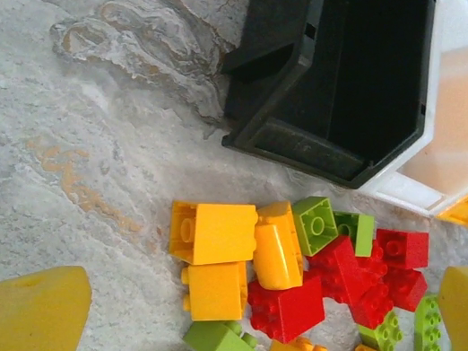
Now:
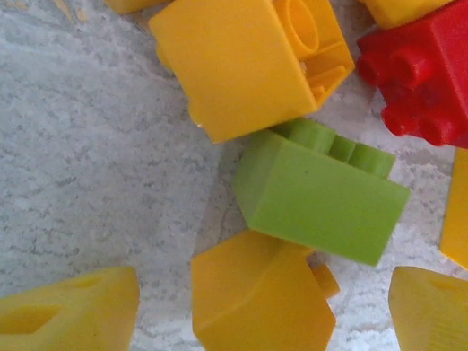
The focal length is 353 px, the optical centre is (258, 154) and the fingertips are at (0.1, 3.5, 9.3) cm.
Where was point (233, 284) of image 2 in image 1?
out of view
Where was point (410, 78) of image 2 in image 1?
[268, 311]
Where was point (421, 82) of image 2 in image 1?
[272, 313]
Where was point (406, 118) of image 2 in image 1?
[260, 323]
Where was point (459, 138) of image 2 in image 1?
[278, 337]
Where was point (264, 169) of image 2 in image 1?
[216, 338]
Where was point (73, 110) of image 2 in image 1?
[133, 290]
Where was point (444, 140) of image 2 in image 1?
[273, 336]
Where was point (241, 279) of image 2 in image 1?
out of view
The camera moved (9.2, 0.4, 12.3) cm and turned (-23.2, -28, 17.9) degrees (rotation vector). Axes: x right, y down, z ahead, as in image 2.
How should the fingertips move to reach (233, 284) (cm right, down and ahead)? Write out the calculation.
Same point in image 1: out of view, so can't triangulate
Depth by eye: about 8.1 cm
Right of the camera = (x - centre x) * depth / focal length = (233 - 258) * 8.1 / 353 = -0.6 cm
Down from the camera = (y - centre y) * depth / focal length = (284 - 154) * 8.1 / 353 = 3.0 cm
Offset = (right, down, depth) - fingertips = (-0.6, 3.0, 8.1) - (0.1, 3.5, 9.3) = (-0.7, -0.5, -1.2) cm
If I closed now, would that point be between the fingertips? maybe
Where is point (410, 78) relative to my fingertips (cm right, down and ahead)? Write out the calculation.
Same point in image 1: (268, 311)
Lens distortion: small
With the camera's turn undone = (268, 311) rotated by (23.2, 28, -17.9) degrees = (480, 130)
Parallax in x = 480 - 410 = 70 px
Pixels from centre = 480 - 258 = 222 px
Depth = (focal length * move right - pixels from centre * move ahead) / parallax = (353 * 9.2 - 222 * 12.3) / 70 = (3247.6 - 2730.6) / 70 = 517 / 70 = 7.4 cm
Right of the camera = (x - centre x) * depth / focal length = (410 - 258) * 7.4 / 353 = 3.2 cm
Down from the camera = (y - centre y) * depth / focal length = (78 - 154) * 7.4 / 353 = -1.6 cm
Offset = (right, down, depth) - fingertips = (3.2, -1.6, 7.4) - (0.1, 3.5, 9.3) = (3.1, -5.1, -1.9) cm
If I closed now, would that point be between the fingertips? no
